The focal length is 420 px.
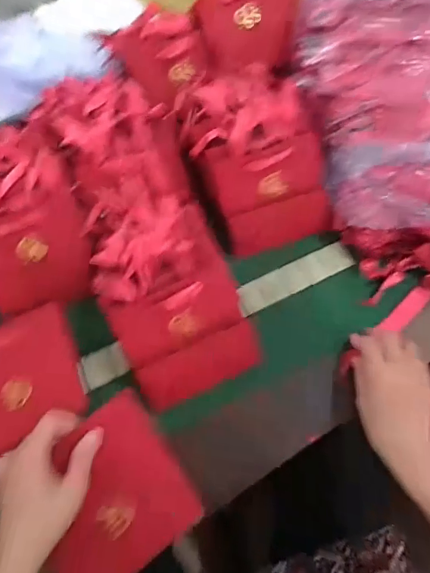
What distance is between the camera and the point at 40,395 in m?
0.518

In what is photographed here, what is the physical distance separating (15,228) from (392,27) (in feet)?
1.893

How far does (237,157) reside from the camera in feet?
1.732

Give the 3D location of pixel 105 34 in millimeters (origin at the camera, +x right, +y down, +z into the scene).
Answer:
(-196, -451, 693)

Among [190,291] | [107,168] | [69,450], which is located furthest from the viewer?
[107,168]

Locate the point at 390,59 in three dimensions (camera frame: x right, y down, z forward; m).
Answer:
(0.236, -0.305, 0.538)

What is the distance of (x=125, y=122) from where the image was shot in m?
0.542

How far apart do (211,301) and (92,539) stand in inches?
10.00

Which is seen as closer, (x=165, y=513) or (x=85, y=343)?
(x=165, y=513)

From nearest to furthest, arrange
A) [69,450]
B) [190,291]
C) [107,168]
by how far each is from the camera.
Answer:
[69,450] < [190,291] < [107,168]

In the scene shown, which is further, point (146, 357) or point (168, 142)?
point (168, 142)

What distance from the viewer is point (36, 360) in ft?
1.732

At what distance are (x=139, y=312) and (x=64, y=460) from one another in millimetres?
157

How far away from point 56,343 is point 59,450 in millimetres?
153

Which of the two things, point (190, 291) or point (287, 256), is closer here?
point (190, 291)

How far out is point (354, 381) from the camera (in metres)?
0.513

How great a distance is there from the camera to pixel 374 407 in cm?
48.8

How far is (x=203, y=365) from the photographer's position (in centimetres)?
50.4

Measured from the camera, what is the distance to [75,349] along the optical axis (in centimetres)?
54.4

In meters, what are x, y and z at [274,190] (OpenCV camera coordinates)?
(0.078, -0.129, 0.551)

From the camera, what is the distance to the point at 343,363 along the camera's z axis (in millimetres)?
525

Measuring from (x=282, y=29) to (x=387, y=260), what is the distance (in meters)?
0.444

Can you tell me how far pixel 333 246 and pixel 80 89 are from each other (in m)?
0.444
